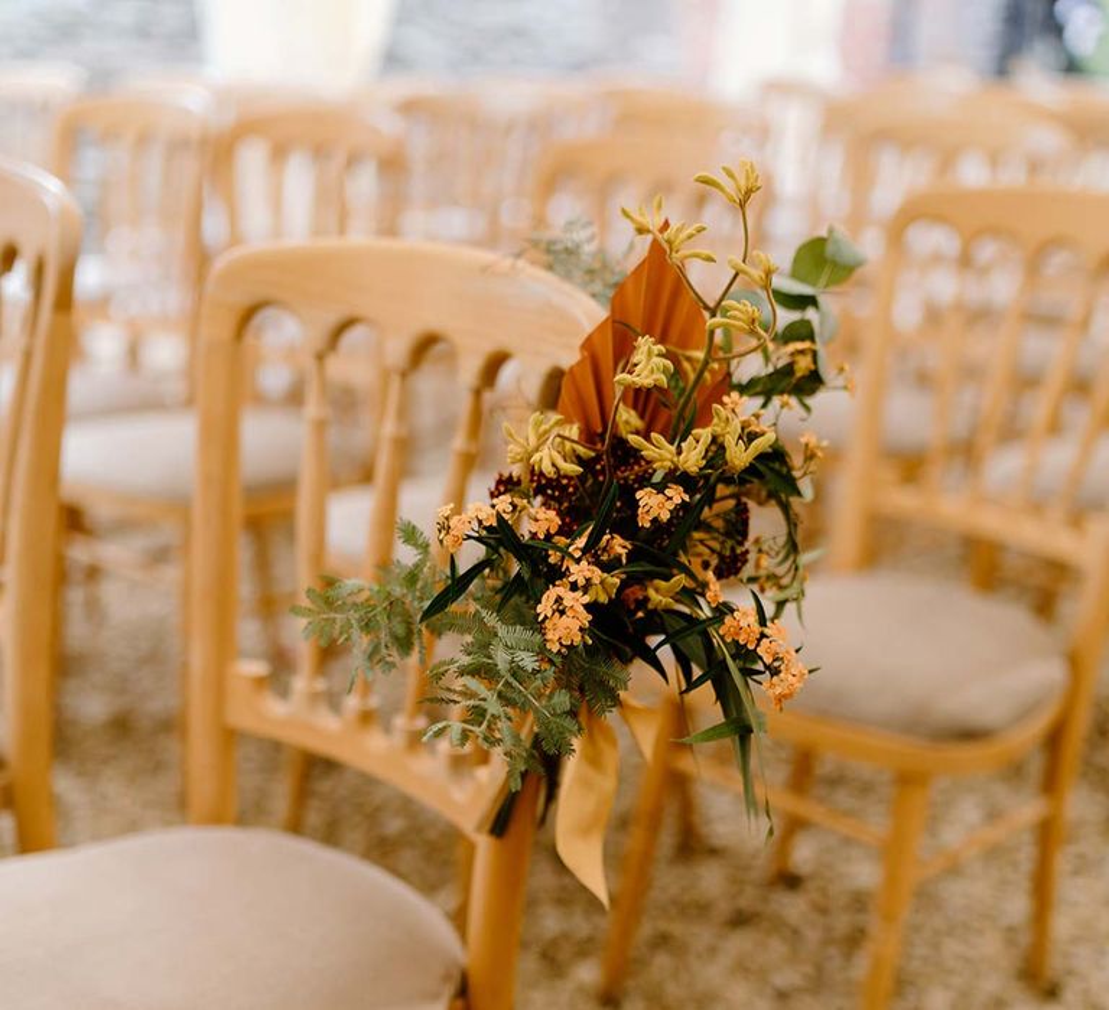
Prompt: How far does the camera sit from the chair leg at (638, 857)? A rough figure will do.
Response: 218 centimeters.

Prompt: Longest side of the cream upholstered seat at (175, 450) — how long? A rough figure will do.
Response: 38 centimeters.

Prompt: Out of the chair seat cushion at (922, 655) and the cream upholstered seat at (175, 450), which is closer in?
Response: The chair seat cushion.

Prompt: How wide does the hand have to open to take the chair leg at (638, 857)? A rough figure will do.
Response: 3 centimeters.

